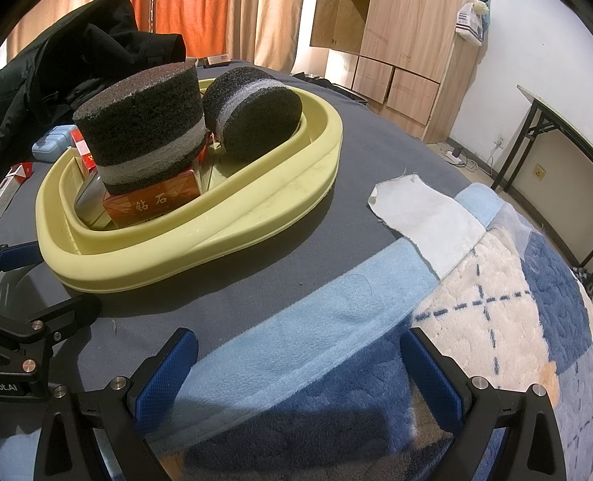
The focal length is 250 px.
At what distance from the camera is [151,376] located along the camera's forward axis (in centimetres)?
6.5

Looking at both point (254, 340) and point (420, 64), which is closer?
point (254, 340)

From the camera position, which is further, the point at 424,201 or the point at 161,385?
the point at 424,201

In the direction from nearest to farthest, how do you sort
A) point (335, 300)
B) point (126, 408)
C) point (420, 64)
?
point (126, 408), point (335, 300), point (420, 64)

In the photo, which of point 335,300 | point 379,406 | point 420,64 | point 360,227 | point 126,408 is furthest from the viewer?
point 420,64

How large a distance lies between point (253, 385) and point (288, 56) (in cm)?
214.3

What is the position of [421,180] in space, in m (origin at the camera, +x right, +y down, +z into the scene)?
(0.103, -0.051, 0.185)

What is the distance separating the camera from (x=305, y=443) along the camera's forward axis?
0.071 meters

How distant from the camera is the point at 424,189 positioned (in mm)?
177

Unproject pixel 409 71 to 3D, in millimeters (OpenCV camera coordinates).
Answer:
(685, -1052, 1162)

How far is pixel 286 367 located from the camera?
0.091 m

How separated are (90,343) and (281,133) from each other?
184 mm

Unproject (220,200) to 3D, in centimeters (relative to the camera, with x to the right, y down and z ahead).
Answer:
(-3.9, -2.1, 12.4)

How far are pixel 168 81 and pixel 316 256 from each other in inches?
4.44

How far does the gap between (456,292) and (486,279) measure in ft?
0.092

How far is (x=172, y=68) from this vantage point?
8.2 centimetres

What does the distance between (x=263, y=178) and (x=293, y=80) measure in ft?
1.101

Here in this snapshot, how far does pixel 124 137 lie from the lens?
8.1 cm

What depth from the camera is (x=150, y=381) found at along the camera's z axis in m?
0.063

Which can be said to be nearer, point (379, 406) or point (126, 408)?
point (126, 408)

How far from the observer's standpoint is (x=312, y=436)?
7.3 centimetres

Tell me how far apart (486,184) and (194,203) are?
160.7cm

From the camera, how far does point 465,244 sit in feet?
0.437
